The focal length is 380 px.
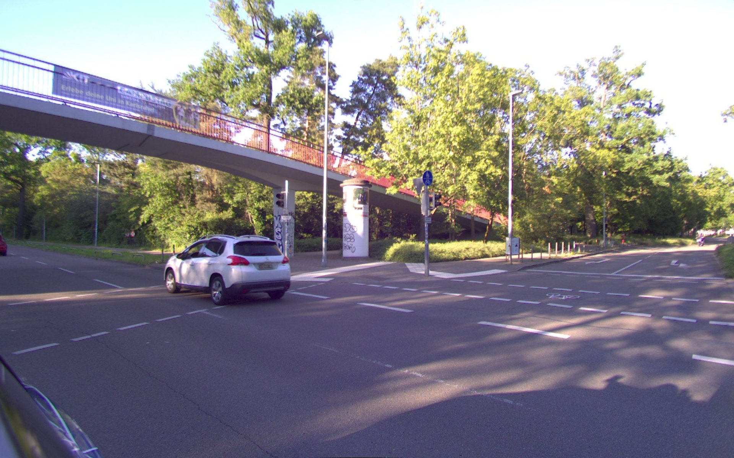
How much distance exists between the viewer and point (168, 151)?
54.1 ft

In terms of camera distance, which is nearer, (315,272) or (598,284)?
(315,272)

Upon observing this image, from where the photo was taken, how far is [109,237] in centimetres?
4051

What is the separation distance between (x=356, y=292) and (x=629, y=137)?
43.9 m

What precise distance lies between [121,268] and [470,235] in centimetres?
3197

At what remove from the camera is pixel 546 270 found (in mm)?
17210

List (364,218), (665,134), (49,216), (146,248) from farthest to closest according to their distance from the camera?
(49,216)
(665,134)
(146,248)
(364,218)

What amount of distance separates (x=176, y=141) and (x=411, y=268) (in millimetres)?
11251

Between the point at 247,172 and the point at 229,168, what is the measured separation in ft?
3.32

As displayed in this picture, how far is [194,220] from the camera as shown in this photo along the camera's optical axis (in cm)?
2858

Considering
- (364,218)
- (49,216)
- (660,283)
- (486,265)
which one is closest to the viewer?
(660,283)

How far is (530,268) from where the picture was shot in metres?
18.0

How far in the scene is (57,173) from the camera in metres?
49.5

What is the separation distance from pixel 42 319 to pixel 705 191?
75478 millimetres

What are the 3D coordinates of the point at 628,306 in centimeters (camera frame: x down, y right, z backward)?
(173, 604, -862)

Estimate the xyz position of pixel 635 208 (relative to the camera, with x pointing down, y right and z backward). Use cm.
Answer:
(-285, 4113, -5721)

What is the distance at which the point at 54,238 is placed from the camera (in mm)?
57402

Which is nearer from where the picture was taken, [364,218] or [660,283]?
[660,283]

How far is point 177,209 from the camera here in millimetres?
30211

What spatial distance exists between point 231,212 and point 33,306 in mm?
25591

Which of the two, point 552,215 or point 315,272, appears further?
point 552,215

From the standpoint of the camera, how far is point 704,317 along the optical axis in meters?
7.33

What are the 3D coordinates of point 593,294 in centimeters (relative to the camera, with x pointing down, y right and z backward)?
(176, 628, -1031)
